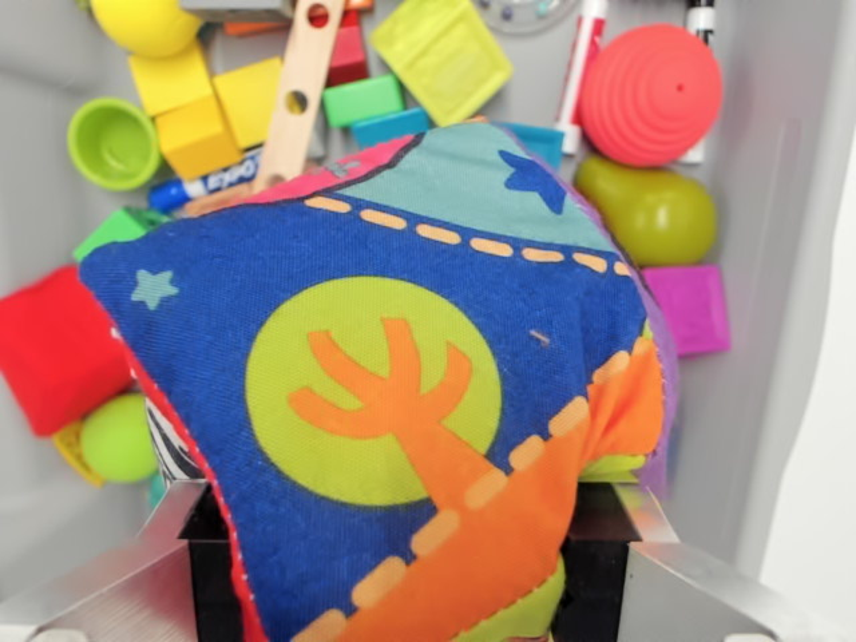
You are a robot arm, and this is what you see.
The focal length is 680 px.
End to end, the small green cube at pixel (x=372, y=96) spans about 0.046 m.
